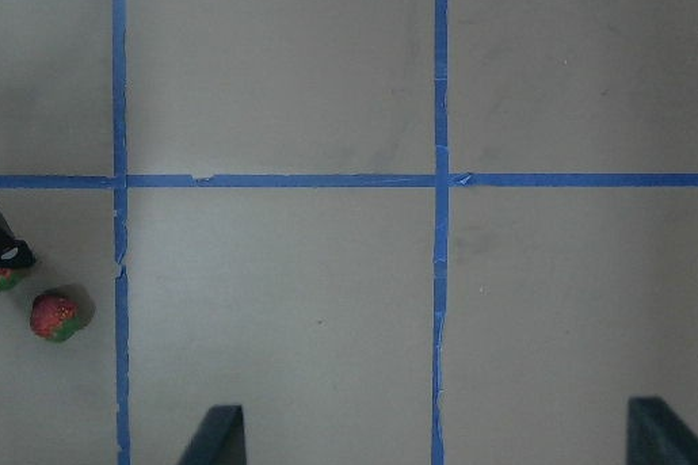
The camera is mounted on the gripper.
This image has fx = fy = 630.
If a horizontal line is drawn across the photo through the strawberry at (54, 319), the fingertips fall below it.
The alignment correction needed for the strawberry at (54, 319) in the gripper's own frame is 25 centimeters left and 7 centimeters down.
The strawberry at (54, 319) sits 39 centimeters from the gripper's fingertips.
